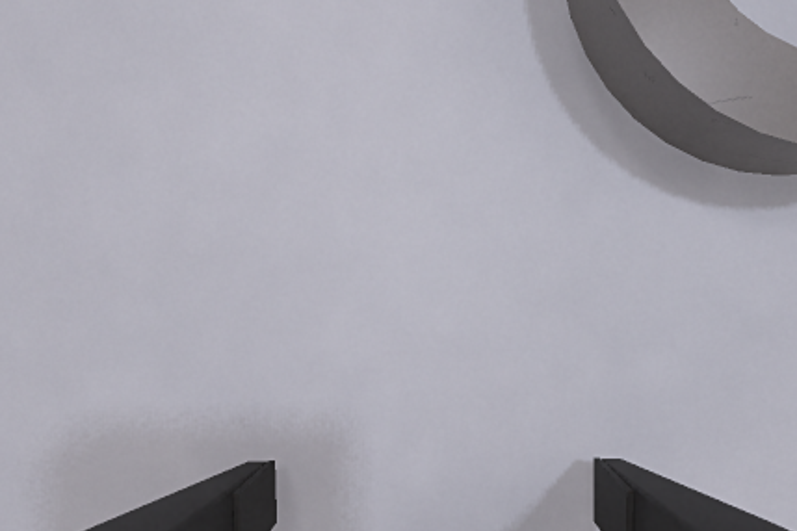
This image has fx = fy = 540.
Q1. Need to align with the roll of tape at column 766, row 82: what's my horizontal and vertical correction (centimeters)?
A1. 6.6 centimeters to the right, 8.9 centimeters up

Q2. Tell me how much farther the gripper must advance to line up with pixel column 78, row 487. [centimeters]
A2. Approx. 0.8 centimeters

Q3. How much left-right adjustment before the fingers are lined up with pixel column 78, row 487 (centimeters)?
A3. 9.4 centimeters to the left

